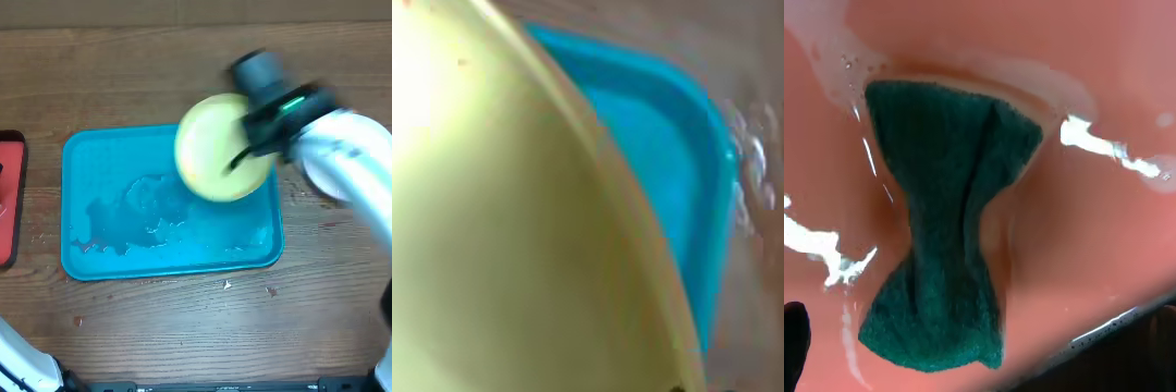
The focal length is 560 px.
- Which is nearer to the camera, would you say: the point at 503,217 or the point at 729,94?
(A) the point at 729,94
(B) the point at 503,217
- (B) the point at 503,217
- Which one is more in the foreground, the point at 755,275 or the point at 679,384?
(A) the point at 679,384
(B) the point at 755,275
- (A) the point at 679,384
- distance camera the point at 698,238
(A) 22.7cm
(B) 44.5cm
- (A) 22.7cm
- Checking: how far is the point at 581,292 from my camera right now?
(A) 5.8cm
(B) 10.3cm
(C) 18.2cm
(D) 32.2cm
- (B) 10.3cm
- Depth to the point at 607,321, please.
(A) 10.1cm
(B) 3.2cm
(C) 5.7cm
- (A) 10.1cm
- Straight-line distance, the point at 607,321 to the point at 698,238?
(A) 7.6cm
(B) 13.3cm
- (B) 13.3cm
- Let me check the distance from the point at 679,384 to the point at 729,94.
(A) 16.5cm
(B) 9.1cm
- (A) 16.5cm
